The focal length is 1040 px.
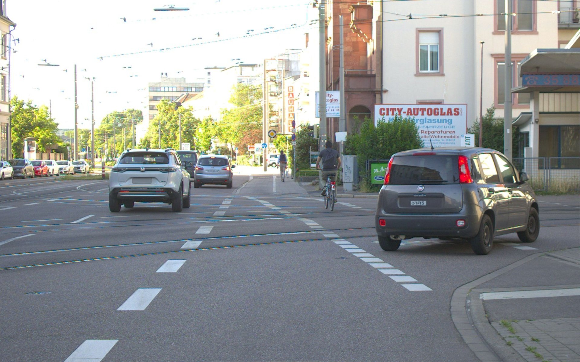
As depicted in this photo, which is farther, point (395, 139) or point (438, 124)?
point (438, 124)

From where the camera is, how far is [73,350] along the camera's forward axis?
778 cm

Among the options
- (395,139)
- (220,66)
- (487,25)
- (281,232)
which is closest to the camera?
(281,232)

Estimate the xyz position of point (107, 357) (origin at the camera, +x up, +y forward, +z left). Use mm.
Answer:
(-1298, 7503, 1311)

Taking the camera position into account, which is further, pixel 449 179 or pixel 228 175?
pixel 228 175

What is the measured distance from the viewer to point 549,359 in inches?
284

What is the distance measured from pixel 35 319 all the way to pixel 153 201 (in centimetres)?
1630

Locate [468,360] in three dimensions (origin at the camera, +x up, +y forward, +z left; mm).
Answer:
(-1306, 7444, -1298)

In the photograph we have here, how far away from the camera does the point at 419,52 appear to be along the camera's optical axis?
55.4m

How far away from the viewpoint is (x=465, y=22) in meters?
55.4

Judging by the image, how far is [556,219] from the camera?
22.6 metres

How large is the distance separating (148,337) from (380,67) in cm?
5159

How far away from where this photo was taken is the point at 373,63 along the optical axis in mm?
60886

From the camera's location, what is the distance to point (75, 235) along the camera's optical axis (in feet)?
60.6

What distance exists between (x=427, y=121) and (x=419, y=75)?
25.3ft

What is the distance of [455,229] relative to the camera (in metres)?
13.8

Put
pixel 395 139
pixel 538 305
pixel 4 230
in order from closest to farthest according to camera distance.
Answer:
1. pixel 538 305
2. pixel 4 230
3. pixel 395 139

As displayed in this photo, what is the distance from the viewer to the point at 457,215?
13.9 metres

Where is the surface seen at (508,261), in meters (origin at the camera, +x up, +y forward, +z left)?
(-1.12, 13.74, -2.92)

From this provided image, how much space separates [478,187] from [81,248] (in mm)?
6268

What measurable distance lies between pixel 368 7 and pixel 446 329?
4981 cm

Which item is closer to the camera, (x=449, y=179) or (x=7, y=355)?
(x=7, y=355)

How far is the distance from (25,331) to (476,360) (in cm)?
370
